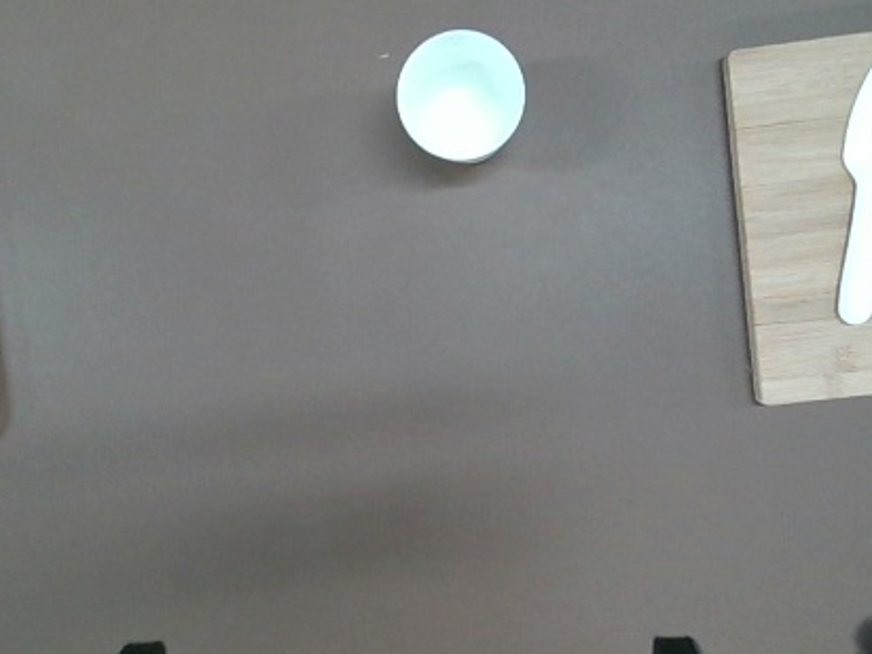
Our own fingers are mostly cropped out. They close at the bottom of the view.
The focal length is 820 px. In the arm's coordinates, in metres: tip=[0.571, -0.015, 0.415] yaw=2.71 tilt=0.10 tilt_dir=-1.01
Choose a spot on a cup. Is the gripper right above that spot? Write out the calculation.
Cup: at (462, 83)
Going straight down, the gripper lands at: (492, 400)
Gap right in the picture ≈ -0.017 m
Gap up in the picture ≈ 0.214 m
Picture right, in the arm's axes = (cos(yaw), sin(yaw)) = (cos(2.71), sin(2.71)) = (-0.908, 0.418)
Picture up, in the arm's axes = (-sin(yaw), cos(yaw)) = (-0.418, -0.908)
Move = gap right * picture right + gap up * picture up = -0.017 * (-0.908, 0.418) + 0.214 * (-0.418, -0.908) = (-0.074, -0.201) m
Goal = tip + move = (0.571, -0.015) + (-0.074, -0.201) = (0.497, -0.216) m
Distance to move = sqrt((-0.074)^2 + (-0.201)^2) = 0.214 m
Lined up (within 0.02 m)? 0.214 >= 0.02, so no
